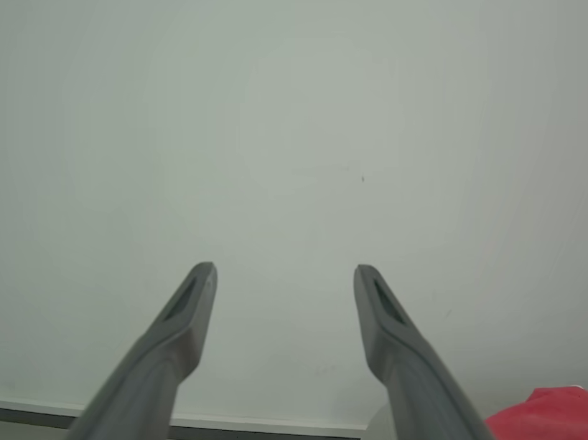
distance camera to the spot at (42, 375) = 74.6 centimeters
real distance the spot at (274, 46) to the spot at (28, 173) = 51.8 centimeters
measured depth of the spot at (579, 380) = 66.0 centimeters
